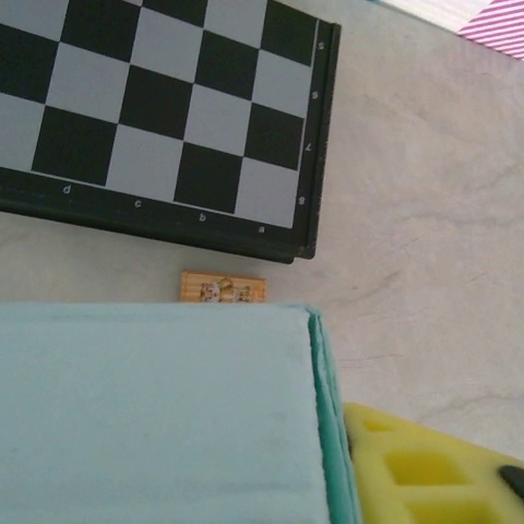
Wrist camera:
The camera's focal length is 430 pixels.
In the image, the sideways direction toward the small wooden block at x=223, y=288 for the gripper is left.
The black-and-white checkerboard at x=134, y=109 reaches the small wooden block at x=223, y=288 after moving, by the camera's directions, 49 millimeters right, 112 millimeters down and 37 millimeters forward.
